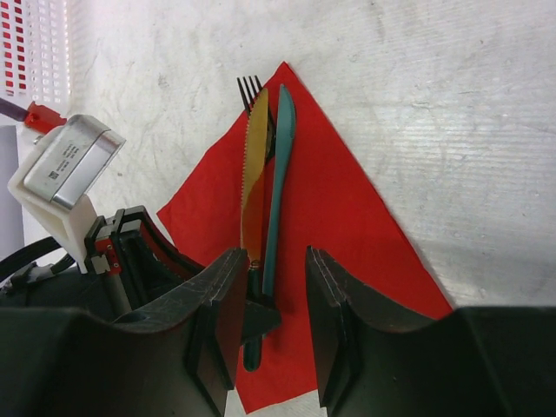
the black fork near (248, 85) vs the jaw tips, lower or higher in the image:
higher
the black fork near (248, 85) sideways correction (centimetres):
left by 2
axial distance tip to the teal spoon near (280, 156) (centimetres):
10
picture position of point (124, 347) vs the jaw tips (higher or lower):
lower
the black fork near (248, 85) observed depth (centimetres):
26
